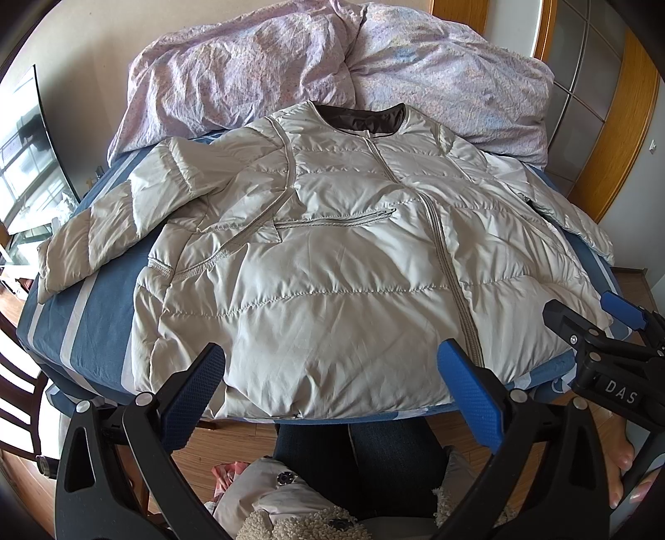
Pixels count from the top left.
Between the surface at [299, 402] and the surface at [274, 408], how far is it? Answer in cm. Just the number. -> 1.7
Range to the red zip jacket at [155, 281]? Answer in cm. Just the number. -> no red zip jacket in view
Locate a pale beige quilted puffer jacket with one point. -> [341, 266]
